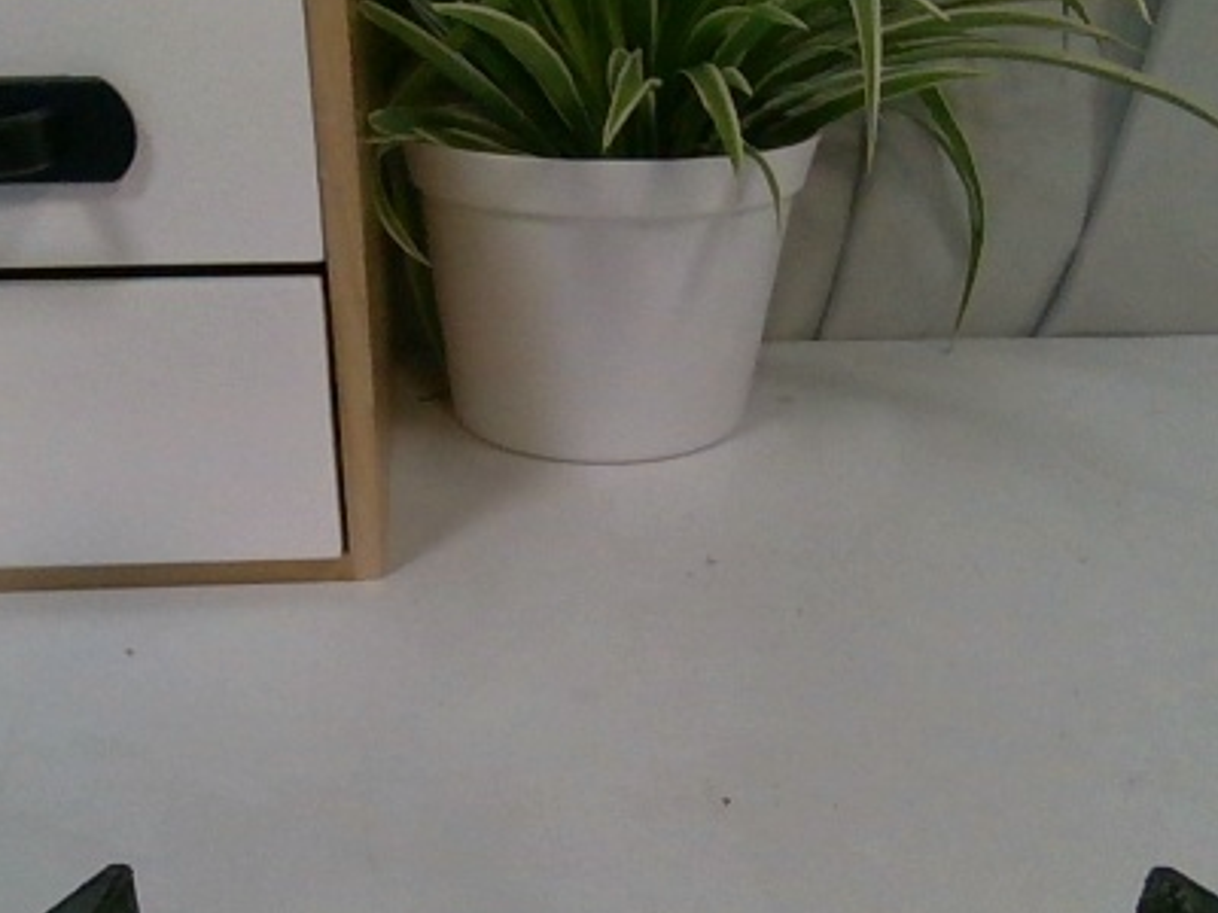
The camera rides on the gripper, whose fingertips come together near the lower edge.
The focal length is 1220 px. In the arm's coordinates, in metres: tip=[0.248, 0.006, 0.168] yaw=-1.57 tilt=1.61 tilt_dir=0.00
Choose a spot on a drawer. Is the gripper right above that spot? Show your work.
Drawer: at (223, 187)
Where the gripper would land: below the image
Offset right in the image ≈ -0.096 m
Offset up in the image ≈ 0.306 m
Image right, in the arm's axes = (cos(yaw), sin(yaw)) = (cos(-1.57), sin(-1.57)) = (0.001, -1.000)
Image up, in the arm's axes = (-sin(yaw), cos(yaw)) = (1.000, 0.001)
Move = offset right × image right + offset up × image up = -0.096 × (0.001, -1.000) + 0.306 × (1.000, 0.001) = (0.306, 0.096) m
Goal = tip + move = (0.248, 0.006) + (0.306, 0.096) = (0.554, 0.102) m
Distance to move = √(0.306² + 0.096²) = 0.321 m
Lined up (within 0.02 m)? 0.321 ≥ 0.02, so no
